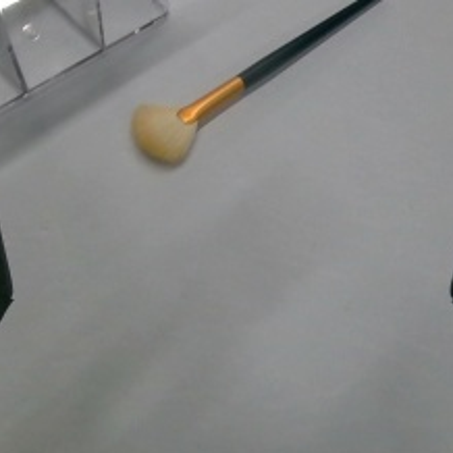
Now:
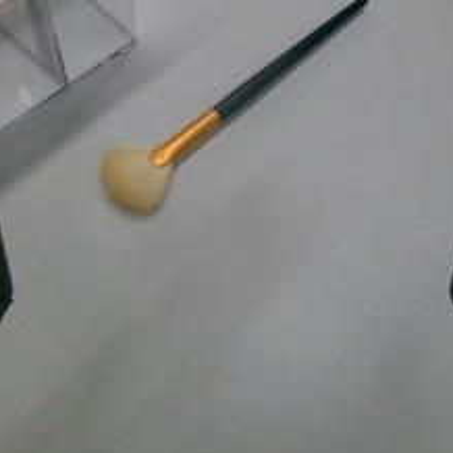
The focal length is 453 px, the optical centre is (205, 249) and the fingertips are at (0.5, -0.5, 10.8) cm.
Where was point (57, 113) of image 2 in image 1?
[92, 72]
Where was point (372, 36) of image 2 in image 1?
[389, 23]
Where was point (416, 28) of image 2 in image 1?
[430, 18]
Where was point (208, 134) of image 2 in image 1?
[233, 98]
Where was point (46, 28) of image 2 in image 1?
out of view
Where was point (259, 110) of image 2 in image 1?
[280, 81]
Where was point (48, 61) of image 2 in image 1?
[89, 25]
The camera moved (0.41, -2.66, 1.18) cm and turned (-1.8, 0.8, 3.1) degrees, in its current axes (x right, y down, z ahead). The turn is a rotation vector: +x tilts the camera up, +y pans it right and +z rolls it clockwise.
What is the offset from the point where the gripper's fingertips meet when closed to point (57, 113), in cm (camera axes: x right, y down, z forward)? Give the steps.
Same point in image 1: (92, 72)
Lens distortion: small
Corrected for the turn = (92, 72) rotated by (1.8, -0.8, -3.1) degrees = (74, 61)
Disparity in y = 61 − 113 = -52 px
Pixels from centre = 61 − 249 = -188 px
Depth = (focal length × move down − pixels from centre × move ahead) ÷ disparity = (453 × (-2.66) − (-188) × 1.18) ÷ (-52) = (-1204.98 − (-221.84)) ÷ (-52) = -983.14 ÷ (-52) = 18.9 cm
Right of the camera = (x − centre x) × depth ÷ focal length = (57 − 205) × 18.9 ÷ 453 = -6.2 cm
Down from the camera = (y − centre y) × depth ÷ focal length = (113 − 249) × 18.9 ÷ 453 = -5.7 cm
Offset = (right, down, depth) − fingertips = (-6.2, -5.7, 18.9) − (0.5, -0.5, 10.8) = (-6.7, -5.2, 8.1) cm
Between the fingers? no
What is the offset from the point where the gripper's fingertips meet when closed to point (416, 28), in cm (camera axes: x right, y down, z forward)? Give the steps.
Same point in image 1: (430, 18)
Lens distortion: small
Corrected for the turn = (430, 18) rotated by (1.8, -0.8, -3.1) degrees = (413, -10)
Disparity in y = -10 − 28 = -38 px
Pixels from centre = -10 − 249 = -259 px
Depth = (focal length × move down − pixels from centre × move ahead) ÷ disparity = (453 × (-2.66) − (-259) × 1.18) ÷ (-38) = (-1204.98 − (-305.62)) ÷ (-38) = -899.36 ÷ (-38) = 23.7 cm
Right of the camera ≈ 11.2 cm
Down from the camera ≈ -11.7 cm
Offset = (right, down, depth) − fingertips = (11.2, -11.7, 23.7) − (0.5, -0.5, 10.8) = (10.7, -11.2, 12.9) cm
Between the fingers? no
